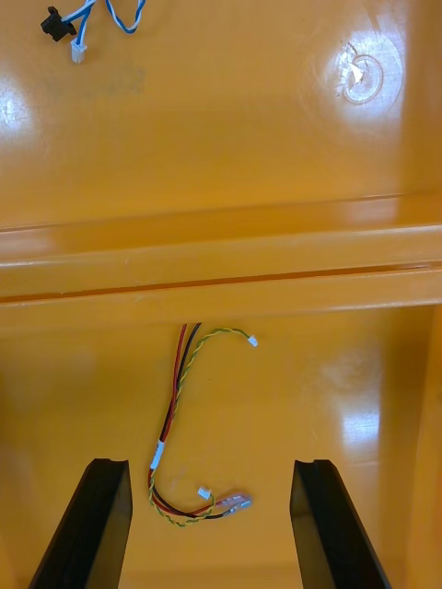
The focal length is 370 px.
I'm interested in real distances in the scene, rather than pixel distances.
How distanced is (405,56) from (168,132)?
119 millimetres

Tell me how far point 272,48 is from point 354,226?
0.325 feet

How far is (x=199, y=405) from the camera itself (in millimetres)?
233

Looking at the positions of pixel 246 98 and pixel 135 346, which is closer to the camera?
pixel 246 98

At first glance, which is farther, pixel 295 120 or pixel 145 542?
pixel 145 542

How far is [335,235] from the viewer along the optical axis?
0.135 m

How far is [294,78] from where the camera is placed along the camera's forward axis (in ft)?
0.571

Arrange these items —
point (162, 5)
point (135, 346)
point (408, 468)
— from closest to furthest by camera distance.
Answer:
1. point (162, 5)
2. point (135, 346)
3. point (408, 468)

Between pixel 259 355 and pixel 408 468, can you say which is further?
pixel 408 468

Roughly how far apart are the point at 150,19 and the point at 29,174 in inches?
3.76

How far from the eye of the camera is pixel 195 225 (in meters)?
0.169

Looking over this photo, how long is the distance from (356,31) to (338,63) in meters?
0.015

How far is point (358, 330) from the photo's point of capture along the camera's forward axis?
0.714ft

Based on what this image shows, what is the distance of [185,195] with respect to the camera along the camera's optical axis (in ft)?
0.629

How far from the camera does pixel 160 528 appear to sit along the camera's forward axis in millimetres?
268

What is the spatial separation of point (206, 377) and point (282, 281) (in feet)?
0.351

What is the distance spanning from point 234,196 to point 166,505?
0.721 ft

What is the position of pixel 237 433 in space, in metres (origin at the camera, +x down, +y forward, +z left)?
(0.092, 0.241, -0.016)

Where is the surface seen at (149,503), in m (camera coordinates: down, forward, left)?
(0.151, 0.260, 0.046)

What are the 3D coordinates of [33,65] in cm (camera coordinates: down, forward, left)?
(-10.9, 17.1, 8.6)

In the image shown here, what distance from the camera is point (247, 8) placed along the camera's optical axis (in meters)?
0.165

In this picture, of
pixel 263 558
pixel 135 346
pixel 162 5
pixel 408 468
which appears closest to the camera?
pixel 162 5

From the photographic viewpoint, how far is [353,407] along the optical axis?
0.236m
